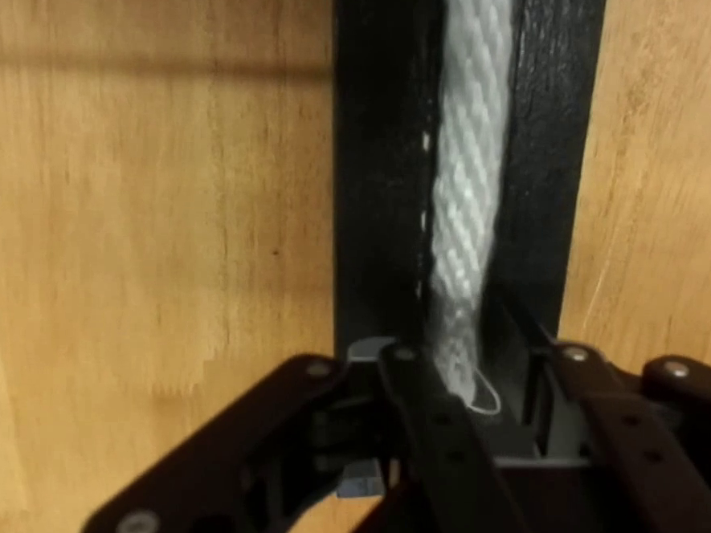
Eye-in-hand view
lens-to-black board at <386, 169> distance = 16 centimeters
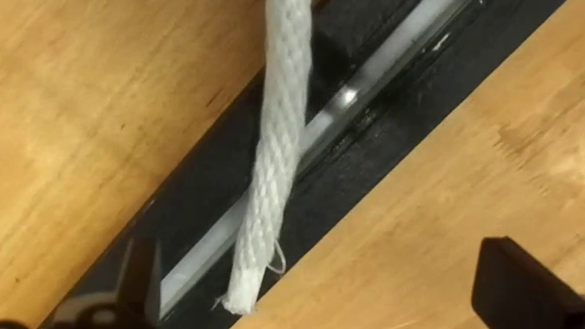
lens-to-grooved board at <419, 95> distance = 25 centimeters
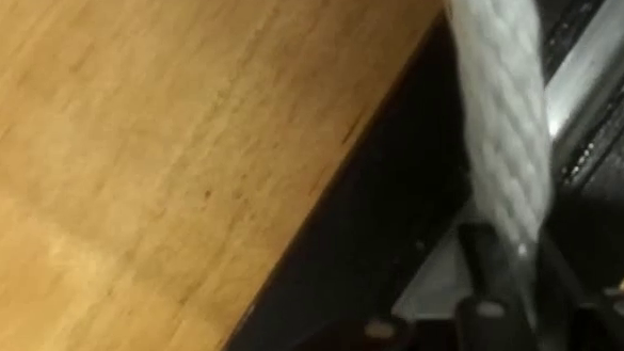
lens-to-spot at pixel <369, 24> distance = 22 centimeters
